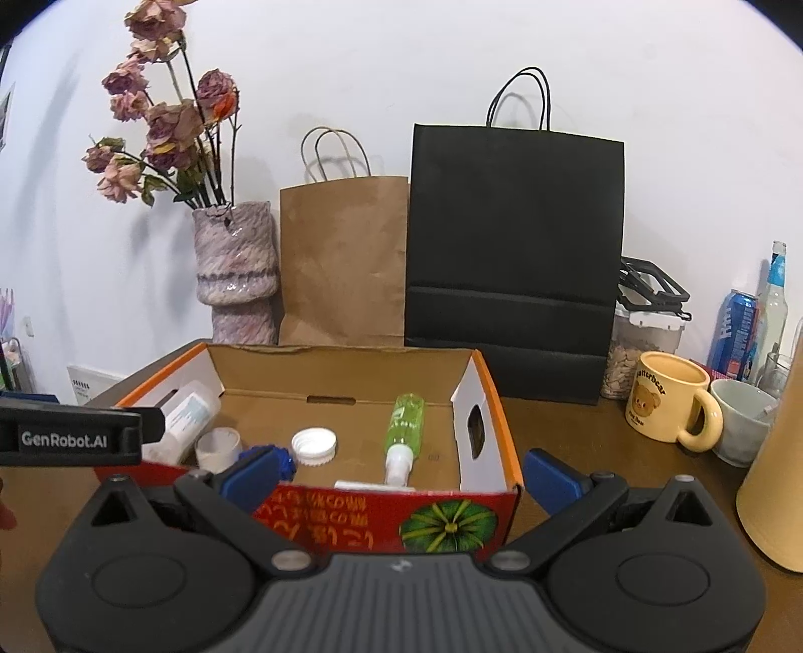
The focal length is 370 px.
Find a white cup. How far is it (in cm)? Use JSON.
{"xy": [213, 459], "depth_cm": 28.8}
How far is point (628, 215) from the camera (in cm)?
44.0
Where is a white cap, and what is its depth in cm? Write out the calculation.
Location: (313, 445)
Endpoints: (291, 446), (336, 446)
Apparent span = 336 − 291 = 45 px
Actual span ≈ 4.1 cm
Distance = focal length × actual span ÷ apparent span = 370 × 4.1 ÷ 45 = 33.7 cm
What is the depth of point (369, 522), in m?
0.210
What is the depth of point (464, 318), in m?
0.440
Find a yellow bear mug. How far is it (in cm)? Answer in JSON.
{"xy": [670, 395], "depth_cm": 32.7}
